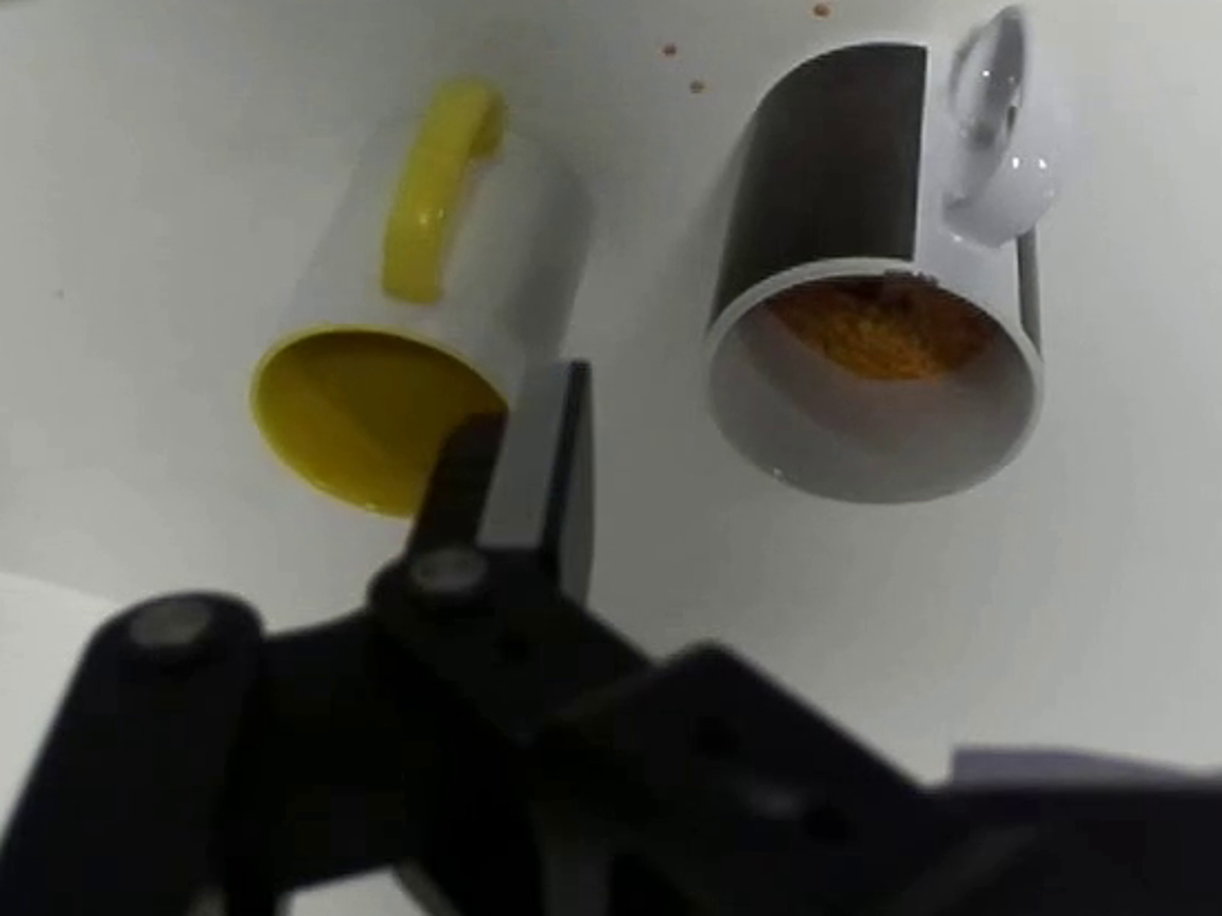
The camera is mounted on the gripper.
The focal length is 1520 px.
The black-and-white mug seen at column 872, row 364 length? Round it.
13 centimeters

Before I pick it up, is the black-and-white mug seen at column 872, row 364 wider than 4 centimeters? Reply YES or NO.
YES

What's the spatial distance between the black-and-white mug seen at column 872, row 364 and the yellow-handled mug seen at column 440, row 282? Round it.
13 centimeters

